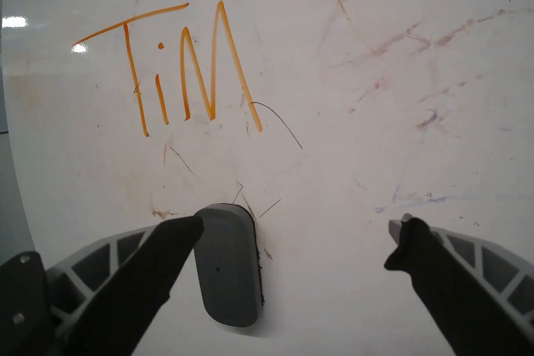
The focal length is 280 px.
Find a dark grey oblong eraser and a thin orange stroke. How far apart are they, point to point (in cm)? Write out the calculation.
Dark grey oblong eraser: pixel (224, 251), depth: about 25.0 cm
Thin orange stroke: pixel (123, 23), depth: about 26.4 cm
Offset in the image plane: about 24.2 cm
Depth offset = 26.4 - 25.0 = 1.4 cm
Straight-line distance = sqrt(offset in the image plane^2 + depth offset^2) = sqrt(24.2^2 + 1.4^2) = 24.2 cm
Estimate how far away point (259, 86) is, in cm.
24.2
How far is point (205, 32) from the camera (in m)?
0.245
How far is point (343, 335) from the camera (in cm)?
26.4
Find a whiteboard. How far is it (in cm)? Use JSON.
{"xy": [450, 35], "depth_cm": 19.9}
